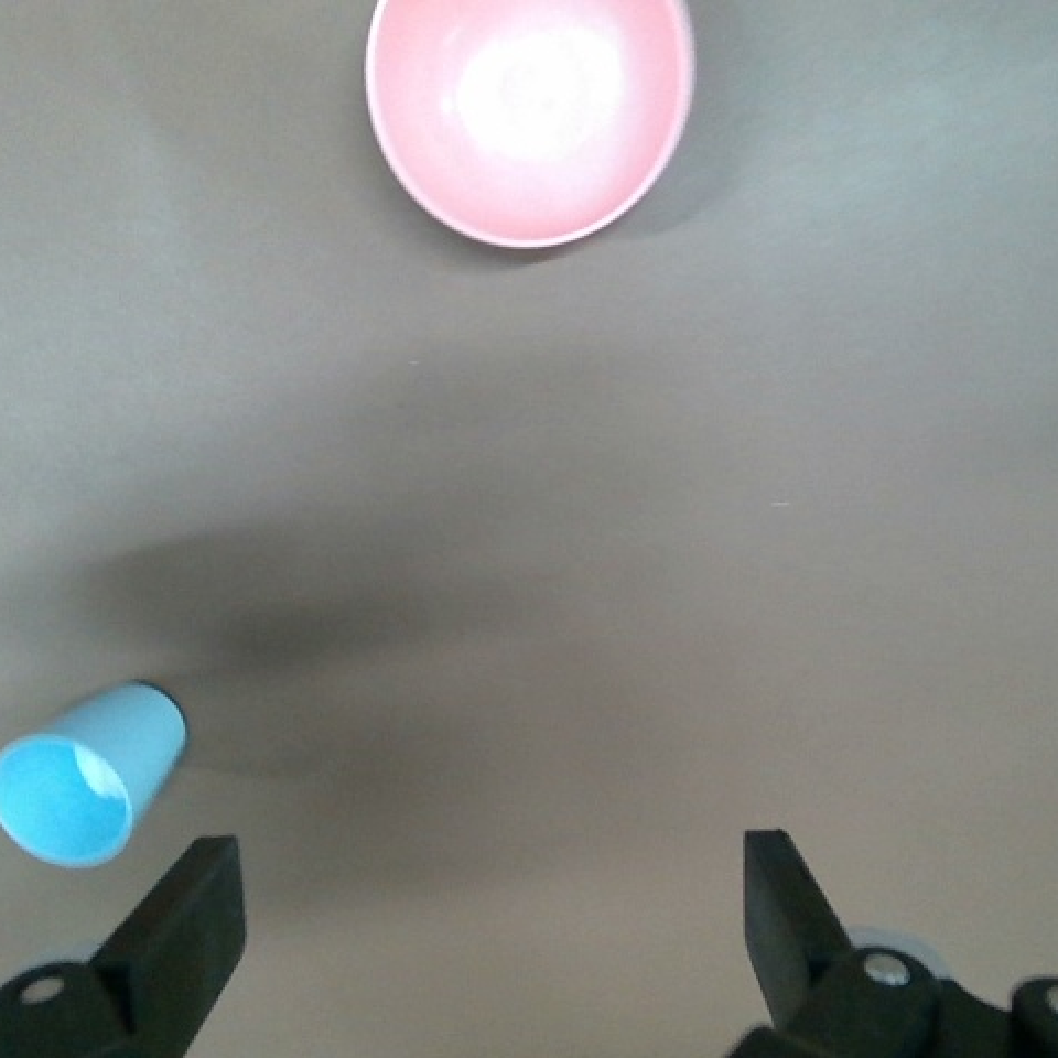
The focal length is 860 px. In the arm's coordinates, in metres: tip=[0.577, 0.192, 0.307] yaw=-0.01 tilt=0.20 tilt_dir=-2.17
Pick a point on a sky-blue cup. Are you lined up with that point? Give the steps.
Sky-blue cup: at (76, 783)
Where the gripper would land: (592, 485)
Error right in the picture ≈ -0.290 m
Error up in the picture ≈ -0.166 m
Picture right, in the arm's axes = (cos(yaw), sin(yaw)) = (cos(-0.01), sin(-0.01)) = (1.000, -0.010)
Picture up, in the arm's axes = (-sin(yaw), cos(yaw)) = (0.010, 1.000)
Move = error right · picture right + error up · picture up = -0.290 · (1.000, -0.010) + (-0.166) · (0.010, 1.000) = (-0.292, -0.163) m
Goal = tip + move = (0.577, 0.192) + (-0.292, -0.163) = (0.285, 0.029) m
Length of the move = √((-0.292)² + (-0.163)²) = 0.334 m
Lined up (within 0.02 m)? 0.334 ≥ 0.02, so no
